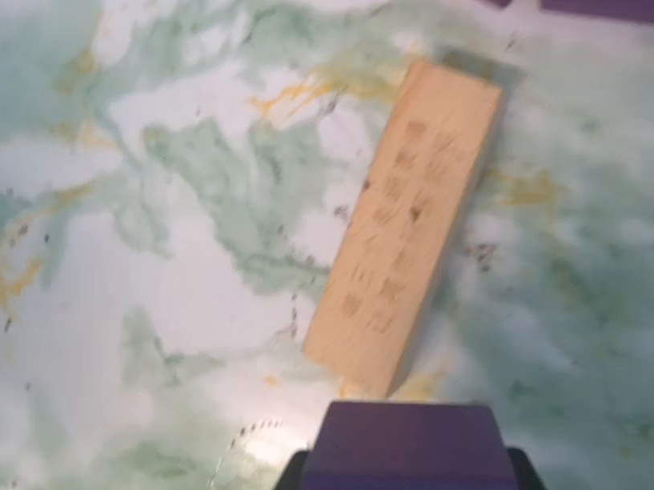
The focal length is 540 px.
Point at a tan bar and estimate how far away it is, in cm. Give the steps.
Position in the image: (403, 229)
Endpoints: (353, 212), (451, 249)
Span in pixels = √((451 − 353)² + (249 − 212)²) = 105 px
Real span ≈ 2.6 cm
Depth = focal length × real span / span in pixels = 540 × 2.6 / 105 = 13.4 cm
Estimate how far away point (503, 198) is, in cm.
14.2
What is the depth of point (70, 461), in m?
0.17
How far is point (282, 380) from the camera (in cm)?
15.1
